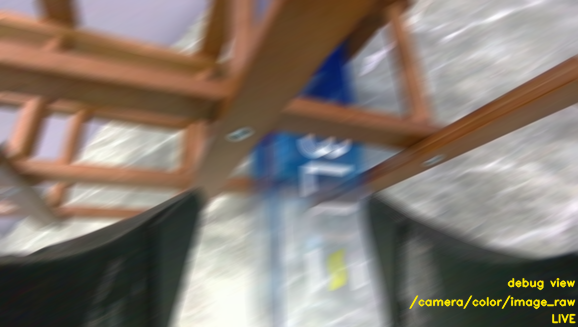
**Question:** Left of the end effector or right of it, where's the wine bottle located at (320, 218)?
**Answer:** Right

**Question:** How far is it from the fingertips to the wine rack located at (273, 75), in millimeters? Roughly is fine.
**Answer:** 73 millimeters

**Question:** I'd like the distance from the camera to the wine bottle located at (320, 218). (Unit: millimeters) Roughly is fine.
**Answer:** 161 millimeters

